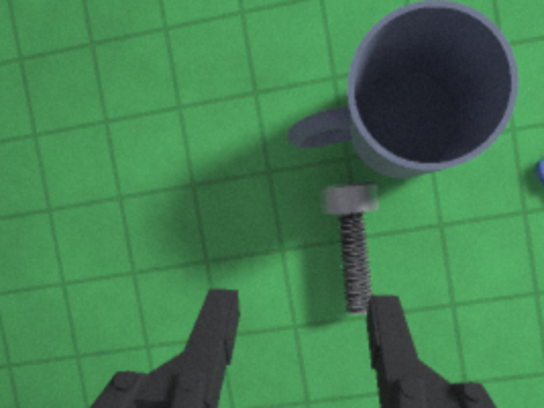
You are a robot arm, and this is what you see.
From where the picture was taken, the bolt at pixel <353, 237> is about 269 millimetres away.
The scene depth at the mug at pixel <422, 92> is 280 millimetres.
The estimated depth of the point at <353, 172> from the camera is 295 millimetres.
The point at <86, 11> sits 331 millimetres from the camera.
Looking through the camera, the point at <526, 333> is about 273 millimetres away.
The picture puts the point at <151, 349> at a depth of 328 millimetres.
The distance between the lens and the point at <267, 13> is 304 millimetres.
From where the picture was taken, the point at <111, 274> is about 333 millimetres away.
